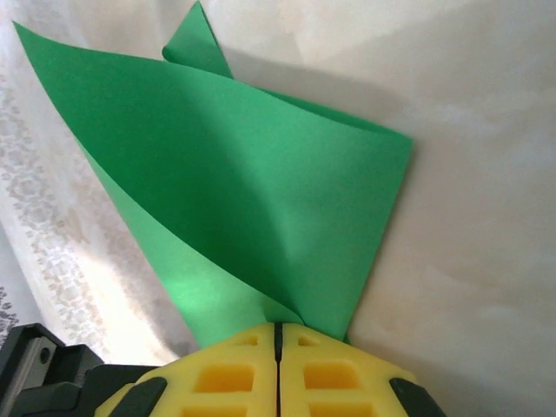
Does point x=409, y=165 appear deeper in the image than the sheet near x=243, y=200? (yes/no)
no
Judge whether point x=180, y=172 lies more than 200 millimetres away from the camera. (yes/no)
no
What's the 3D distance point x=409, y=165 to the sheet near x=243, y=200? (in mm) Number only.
38
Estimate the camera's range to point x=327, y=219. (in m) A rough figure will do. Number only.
0.07
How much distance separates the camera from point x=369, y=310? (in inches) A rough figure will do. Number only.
3
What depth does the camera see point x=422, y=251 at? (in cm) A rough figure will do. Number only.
6
